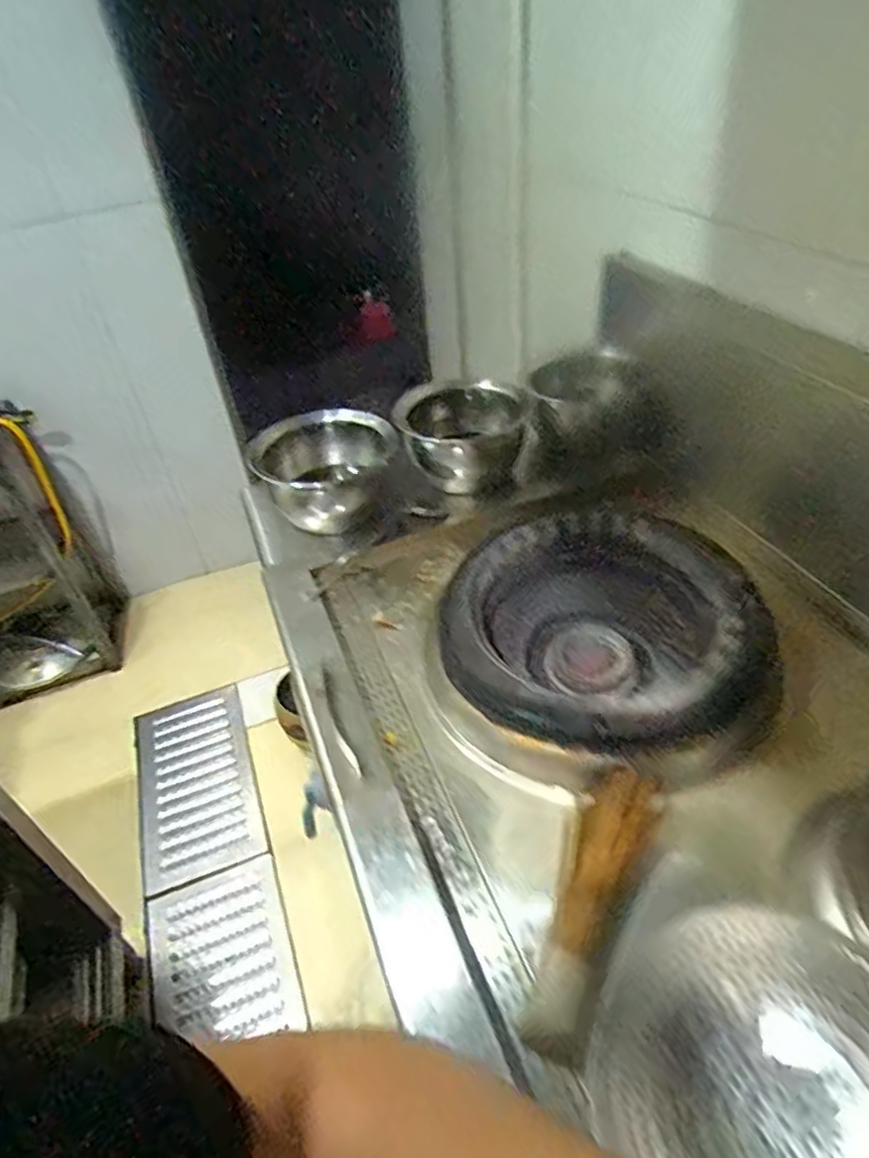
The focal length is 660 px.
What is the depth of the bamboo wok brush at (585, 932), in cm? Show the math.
Opposite edges: (634, 771), (537, 1054)
Real span parallel to the image plane ≈ 31.5 cm
Span in the image = √((634 - 537)² + (1054 - 771)²) = 299 px
Distance from the camera = focal length × real span / span in the image = 660 × 31.5 / 299 = 69.5 cm
